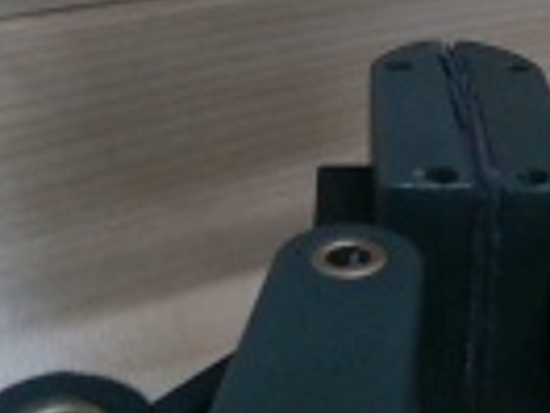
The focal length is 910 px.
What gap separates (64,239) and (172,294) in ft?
0.071

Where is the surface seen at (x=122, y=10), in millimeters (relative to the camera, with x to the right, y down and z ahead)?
(-31, -41, 191)

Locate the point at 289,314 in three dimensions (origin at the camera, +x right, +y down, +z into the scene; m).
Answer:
(0.001, 0.008, 0.072)

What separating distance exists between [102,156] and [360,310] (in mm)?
112

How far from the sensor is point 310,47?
0.633 feet

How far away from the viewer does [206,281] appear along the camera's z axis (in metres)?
0.167

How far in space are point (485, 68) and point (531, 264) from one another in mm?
40

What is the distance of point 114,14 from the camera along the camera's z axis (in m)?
0.190

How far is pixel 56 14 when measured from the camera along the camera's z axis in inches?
7.44

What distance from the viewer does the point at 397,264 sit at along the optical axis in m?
0.077

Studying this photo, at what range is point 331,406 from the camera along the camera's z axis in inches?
2.45

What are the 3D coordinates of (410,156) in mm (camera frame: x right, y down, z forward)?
(14, -5, 92)

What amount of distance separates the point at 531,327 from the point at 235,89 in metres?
0.109

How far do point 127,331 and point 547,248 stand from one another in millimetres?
92

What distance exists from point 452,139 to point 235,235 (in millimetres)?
82

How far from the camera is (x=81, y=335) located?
16.0 cm

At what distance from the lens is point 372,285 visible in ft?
0.247

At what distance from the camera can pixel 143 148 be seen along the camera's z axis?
0.582 ft
